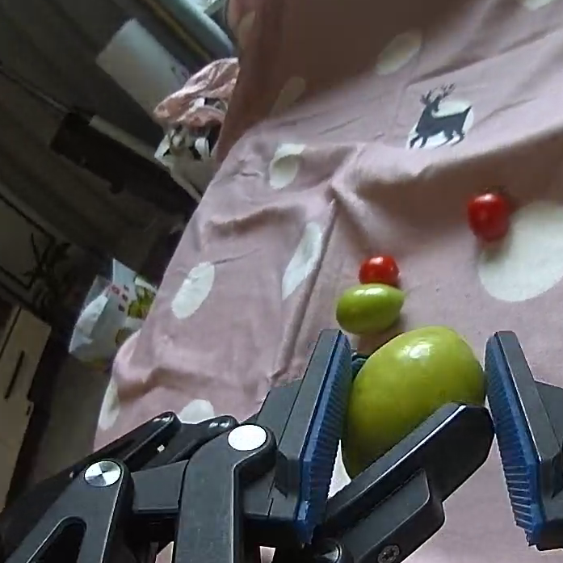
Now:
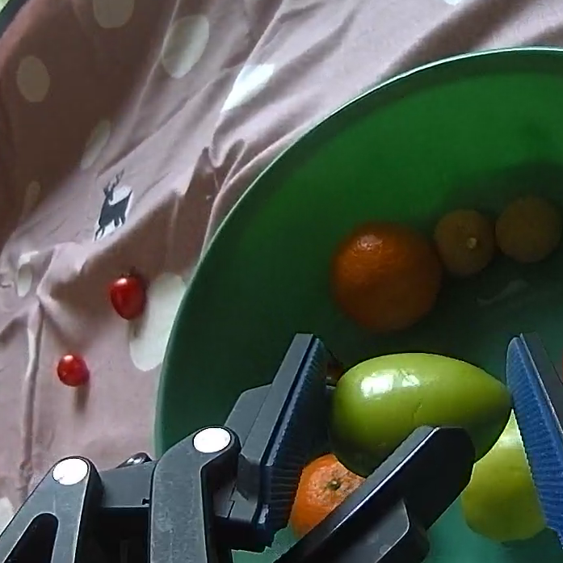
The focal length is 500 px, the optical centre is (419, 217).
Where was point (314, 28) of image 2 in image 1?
out of view
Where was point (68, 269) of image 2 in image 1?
[394, 170]
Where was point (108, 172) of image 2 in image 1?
[427, 83]
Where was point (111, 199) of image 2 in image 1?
[437, 110]
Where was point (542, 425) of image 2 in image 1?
on the gripper
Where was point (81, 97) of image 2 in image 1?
[385, 3]
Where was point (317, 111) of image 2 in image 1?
out of view
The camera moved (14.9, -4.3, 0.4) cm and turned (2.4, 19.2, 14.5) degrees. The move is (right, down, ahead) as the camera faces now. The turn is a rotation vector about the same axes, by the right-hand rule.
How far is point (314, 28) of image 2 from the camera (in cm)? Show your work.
In image 1: out of view, so can't triangulate
Depth ≈ 37.2 cm
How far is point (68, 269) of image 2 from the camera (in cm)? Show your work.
In image 1: (394, 170)
Lens distortion: too large to triangulate
Depth ≈ 34.2 cm
